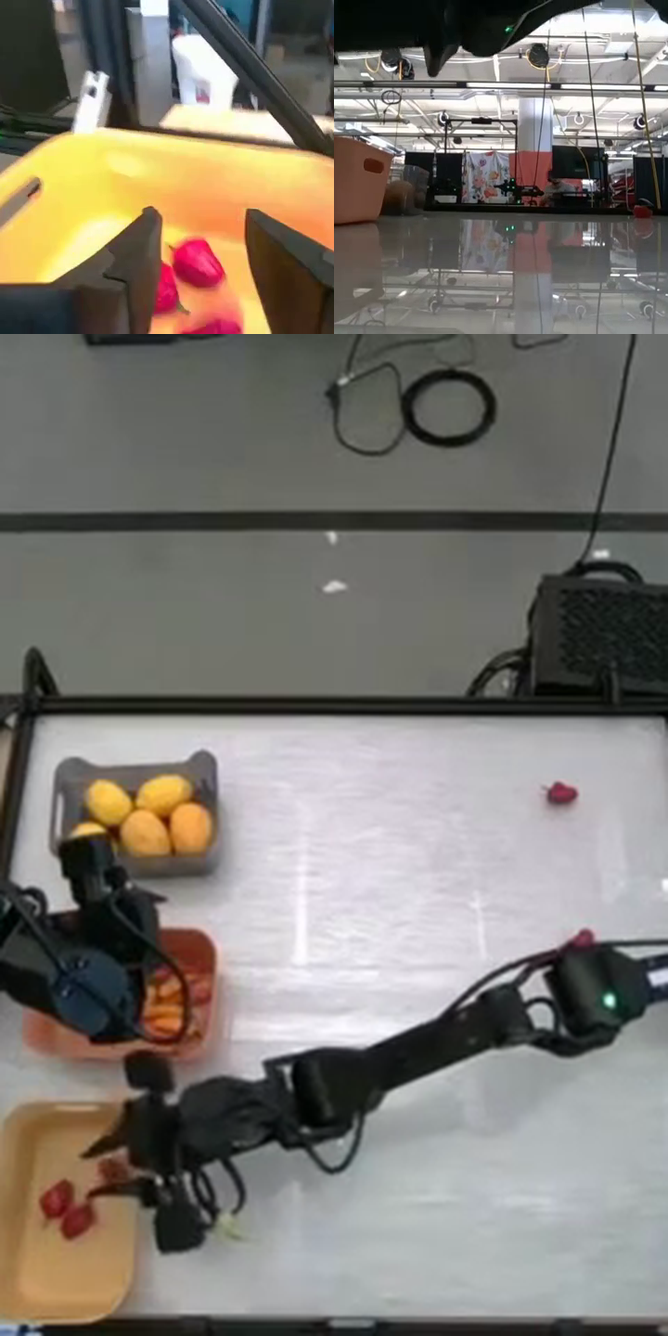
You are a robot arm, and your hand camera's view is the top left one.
For alignment with the yellow basket located at (296,201), the direction of travel is right.
The yellow basket located at (296,201) lies ahead of the gripper tips, along the gripper axis, by 0.077 m.
